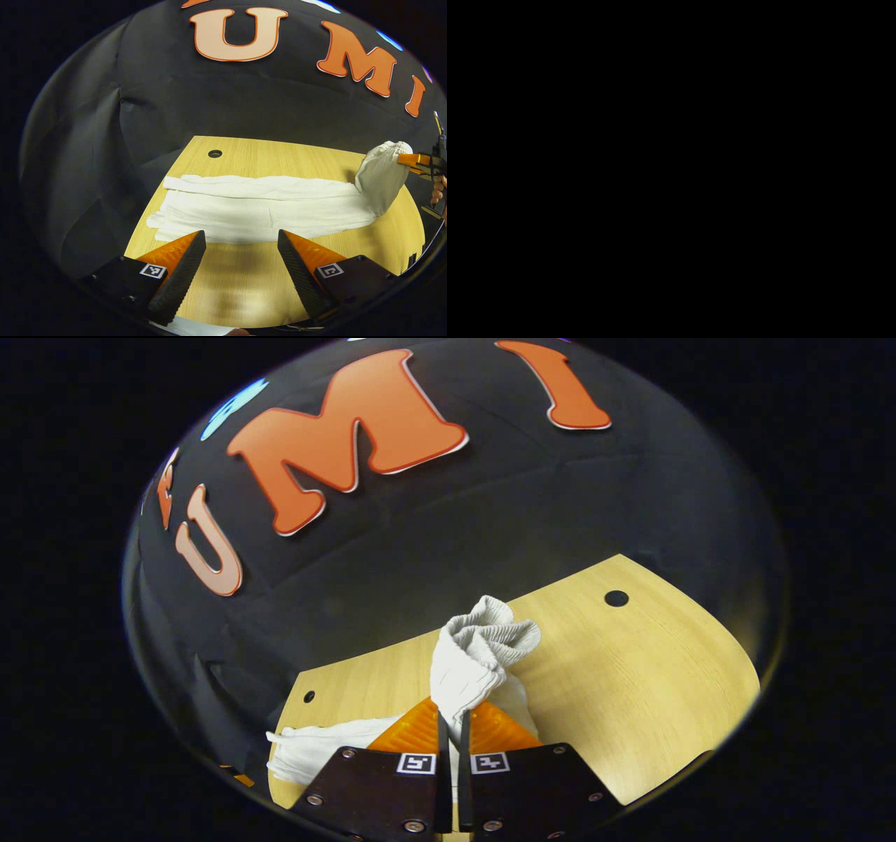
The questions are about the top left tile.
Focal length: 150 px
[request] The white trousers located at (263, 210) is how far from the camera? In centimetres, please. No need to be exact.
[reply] 32 centimetres
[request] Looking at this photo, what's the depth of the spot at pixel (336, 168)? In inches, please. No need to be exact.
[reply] 17 inches
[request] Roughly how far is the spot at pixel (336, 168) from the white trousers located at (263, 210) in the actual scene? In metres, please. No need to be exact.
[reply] 0.36 metres
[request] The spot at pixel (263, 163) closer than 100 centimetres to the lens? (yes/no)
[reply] Yes
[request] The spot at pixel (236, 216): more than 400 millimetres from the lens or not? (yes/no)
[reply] No
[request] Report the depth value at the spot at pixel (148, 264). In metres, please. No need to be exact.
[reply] 0.07 metres
